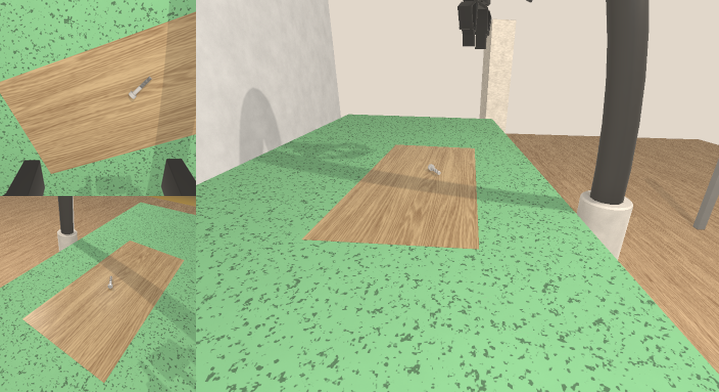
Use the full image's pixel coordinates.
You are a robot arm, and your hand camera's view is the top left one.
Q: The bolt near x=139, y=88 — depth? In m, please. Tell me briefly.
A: Close to 0.383 meters.
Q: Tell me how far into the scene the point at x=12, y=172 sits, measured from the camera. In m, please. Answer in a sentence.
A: The camera is 0.492 meters from the point at x=12, y=172.
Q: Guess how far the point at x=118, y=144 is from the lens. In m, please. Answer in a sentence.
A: The depth is 0.455 meters.
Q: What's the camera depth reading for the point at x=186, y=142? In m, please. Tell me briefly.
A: 0.454 meters.
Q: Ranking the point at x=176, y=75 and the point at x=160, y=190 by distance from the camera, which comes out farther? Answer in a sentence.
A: The point at x=160, y=190 sits farther back.
